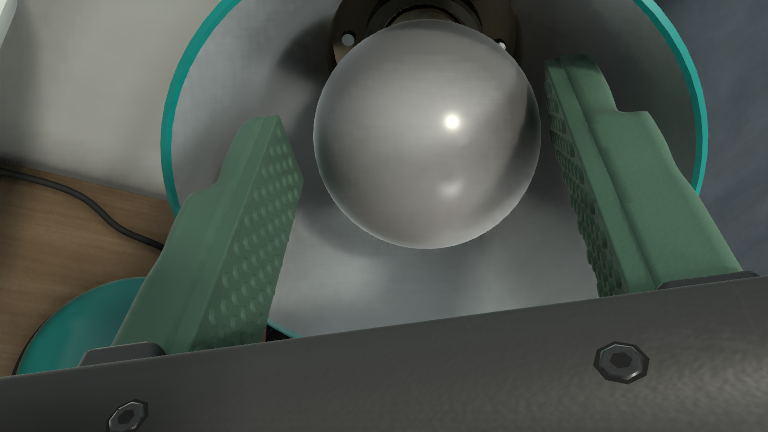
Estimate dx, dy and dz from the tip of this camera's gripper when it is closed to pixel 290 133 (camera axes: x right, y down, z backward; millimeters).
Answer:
(-34, -2, -31)

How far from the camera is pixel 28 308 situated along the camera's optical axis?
0.352 metres

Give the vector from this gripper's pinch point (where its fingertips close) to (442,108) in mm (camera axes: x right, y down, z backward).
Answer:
(4, 0, 23)

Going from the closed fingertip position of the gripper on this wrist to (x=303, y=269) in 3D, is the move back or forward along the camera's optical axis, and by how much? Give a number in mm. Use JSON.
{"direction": "forward", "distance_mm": 22}

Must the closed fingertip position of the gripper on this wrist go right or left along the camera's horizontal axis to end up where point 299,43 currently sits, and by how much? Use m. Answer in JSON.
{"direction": "left", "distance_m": 0.030}

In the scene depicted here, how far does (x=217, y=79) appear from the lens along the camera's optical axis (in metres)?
0.138

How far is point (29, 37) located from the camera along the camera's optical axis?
0.308m

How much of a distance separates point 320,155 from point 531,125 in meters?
0.048

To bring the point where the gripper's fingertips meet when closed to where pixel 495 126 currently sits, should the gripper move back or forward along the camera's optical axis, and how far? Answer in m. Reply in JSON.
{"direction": "back", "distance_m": 0.020}

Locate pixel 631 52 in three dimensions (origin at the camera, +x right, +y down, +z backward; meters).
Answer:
(0.052, -0.034, -0.133)

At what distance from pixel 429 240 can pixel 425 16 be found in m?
0.071

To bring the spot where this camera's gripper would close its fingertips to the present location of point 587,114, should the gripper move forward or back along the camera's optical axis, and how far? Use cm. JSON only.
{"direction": "back", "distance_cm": 3.5}

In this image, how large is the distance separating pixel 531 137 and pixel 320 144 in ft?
0.155

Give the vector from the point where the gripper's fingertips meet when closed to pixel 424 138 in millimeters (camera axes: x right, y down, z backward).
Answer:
(1, 6, 23)

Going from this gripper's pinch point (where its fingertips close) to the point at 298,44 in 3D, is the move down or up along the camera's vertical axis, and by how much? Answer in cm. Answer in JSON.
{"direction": "up", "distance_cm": 2.5}

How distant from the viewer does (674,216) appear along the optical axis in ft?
0.293

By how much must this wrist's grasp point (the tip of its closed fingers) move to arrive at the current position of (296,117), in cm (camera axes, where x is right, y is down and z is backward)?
(-3.3, -0.7, -3.3)

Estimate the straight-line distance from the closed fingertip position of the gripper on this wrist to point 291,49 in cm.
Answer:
4.5

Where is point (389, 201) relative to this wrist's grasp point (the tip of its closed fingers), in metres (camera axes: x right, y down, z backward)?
(-0.006, 0.019, 0.016)

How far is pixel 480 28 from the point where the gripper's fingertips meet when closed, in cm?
5.7
